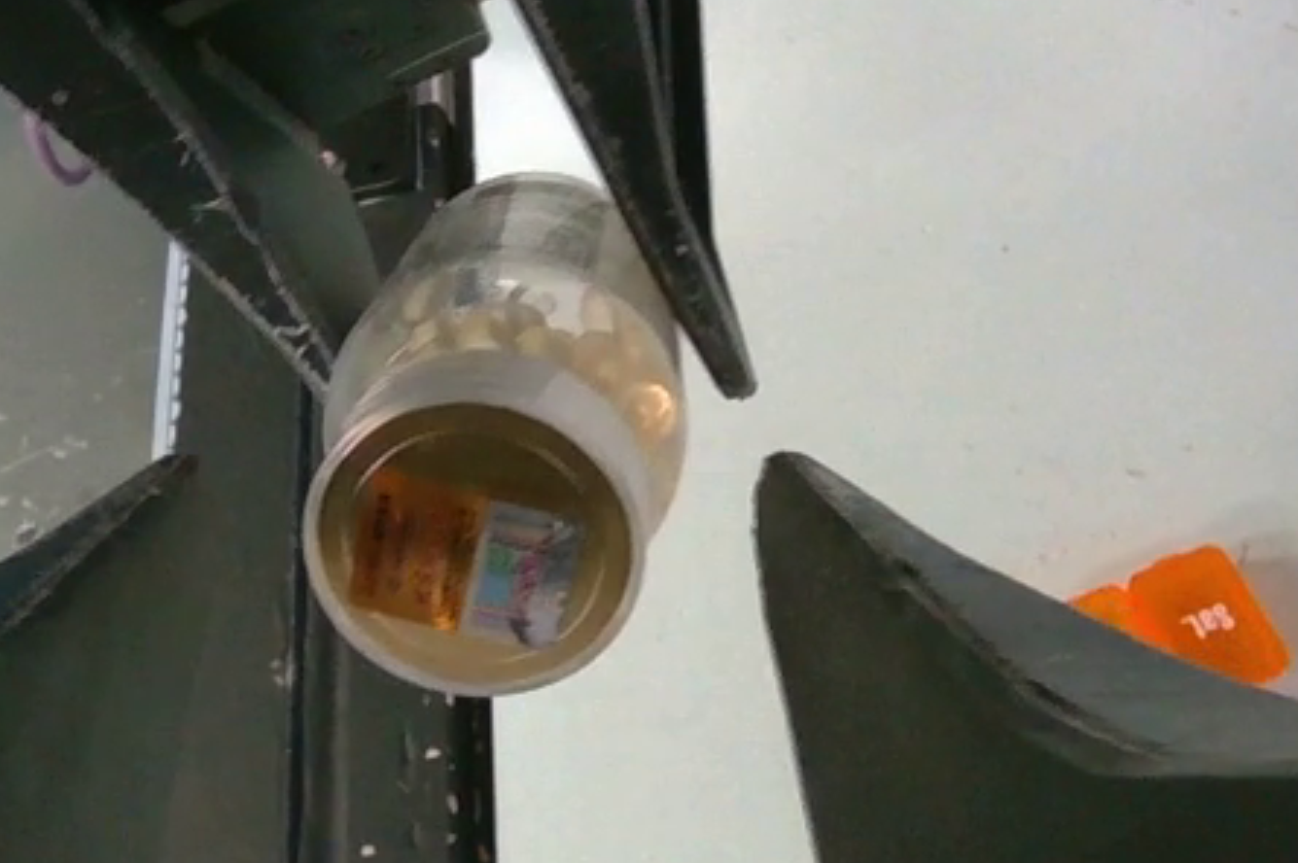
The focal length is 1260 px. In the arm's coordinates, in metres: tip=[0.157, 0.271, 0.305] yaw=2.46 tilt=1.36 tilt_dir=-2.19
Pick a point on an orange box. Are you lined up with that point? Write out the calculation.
Orange box: pixel (1194, 602)
Spot straight below the gripper: (484, 475)
Error right in the picture ≈ 0.131 m
Error up in the picture ≈ 0.040 m (measured parallel to the ground, though from here the point appears below the landing spot)
Picture right, in the arm's axes = (cos(yaw), sin(yaw)) = (cos(2.46), sin(2.46)) = (-0.777, 0.630)
Picture up, in the arm's axes = (-sin(yaw), cos(yaw)) = (-0.630, -0.777)
Move = error right · picture right + error up · picture up = 0.131 · (-0.777, 0.630) + 0.040 · (-0.630, -0.777) = (-0.127, 0.051) m
New position = tip + move = (0.157, 0.271) + (-0.127, 0.051) = (0.030, 0.322) m
Distance to move = √((-0.127)² + 0.051²) = 0.137 m
Lined up (within 0.02 m)? 0.137 ≥ 0.02, so no
